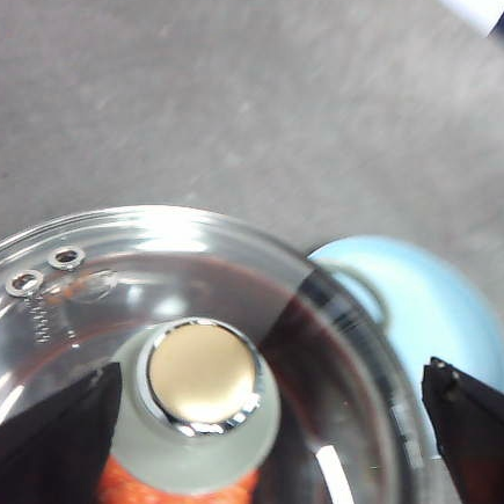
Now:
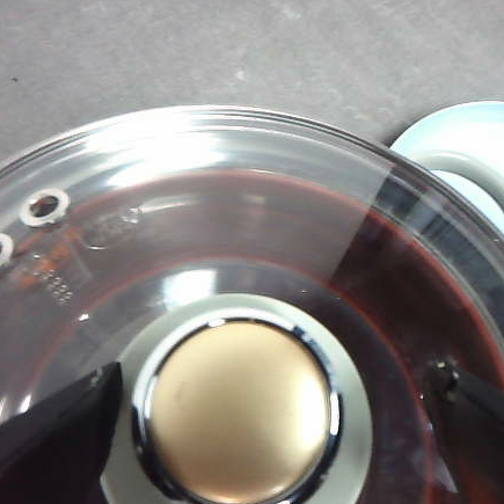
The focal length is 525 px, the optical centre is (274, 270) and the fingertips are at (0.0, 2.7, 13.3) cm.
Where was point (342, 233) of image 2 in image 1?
[271, 313]
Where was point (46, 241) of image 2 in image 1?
[62, 281]
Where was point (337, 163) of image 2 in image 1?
[273, 262]
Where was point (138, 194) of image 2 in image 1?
[127, 261]
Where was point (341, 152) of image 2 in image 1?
[277, 254]
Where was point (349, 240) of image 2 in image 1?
[275, 319]
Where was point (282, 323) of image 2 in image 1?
[231, 332]
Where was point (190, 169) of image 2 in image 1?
[165, 251]
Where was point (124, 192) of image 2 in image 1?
[119, 258]
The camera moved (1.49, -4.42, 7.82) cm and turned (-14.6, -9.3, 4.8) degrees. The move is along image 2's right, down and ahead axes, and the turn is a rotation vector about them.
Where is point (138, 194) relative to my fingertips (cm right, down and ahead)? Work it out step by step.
Same point in image 1: (127, 261)
Lens distortion: small
Without the rotation = (127, 261) rotated by (14.6, 9.3, -4.8) degrees = (207, 135)
Disparity in x = 207 − 138 = 69 px
Pixels from centre = 207 − 274 = -67 px
Depth = (focal length × move right − pixels from centre × move ahead) ÷ disparity = (525 × 1.49 − (-67) × 7.82) ÷ 69 = (782.25 − (-523.94)) ÷ 69 = 1306.19 ÷ 69 = 18.9 cm
Right of the camera = (x − centre x) × depth ÷ focal length = (138 − 274) × 18.9 ÷ 525 = -4.9 cm
Down from the camera = (y − centre y) × depth ÷ focal length = (194 − 270) × 18.9 ÷ 525 = -2.7 cm
Offset = (right, down, depth) − fingertips = (-4.9, -2.7, 18.9) − (0.0, 2.7, 13.3) = (-4.9, -5.4, 5.6) cm
Between the fingers? no
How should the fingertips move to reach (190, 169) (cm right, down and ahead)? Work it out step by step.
Same point in image 1: (165, 251)
Lens distortion: small
Without the rotation = (165, 251) rotated by (14.6, 9.3, -4.8) degrees = (243, 120)
Disparity in x = 243 − 190 = 53 px
Pixels from centre = 243 − 274 = -31 px
Depth = (focal length × move right − pixels from centre × move ahead) ÷ disparity = (525 × 1.49 − (-31) × 7.82) ÷ 53 = (782.25 − (-242.42)) ÷ 53 = 1024.67 ÷ 53 = 19.3 cm
Right of the camera = (x − centre x) × depth ÷ focal length = (190 − 274) × 19.3 ÷ 525 = -3.1 cm
Down from the camera = (y − centre y) × depth ÷ focal length = (169 − 270) × 19.3 ÷ 525 = -3.7 cm
Offset = (right, down, depth) − fingertips = (-3.1, -3.7, 19.3) − (0.0, 2.7, 13.3) = (-3.1, -6.4, 6.0) cm
Between the fingers? no
